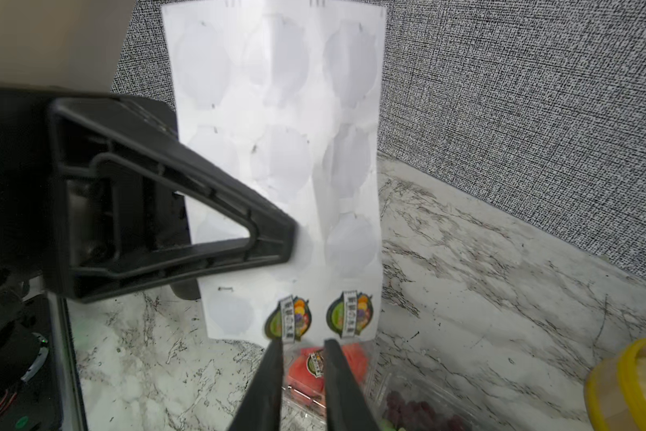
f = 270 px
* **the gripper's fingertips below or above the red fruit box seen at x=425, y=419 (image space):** above
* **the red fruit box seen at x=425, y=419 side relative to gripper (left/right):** right
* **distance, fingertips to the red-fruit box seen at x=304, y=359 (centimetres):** 25.5
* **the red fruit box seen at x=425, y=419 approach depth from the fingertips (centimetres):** 8.1
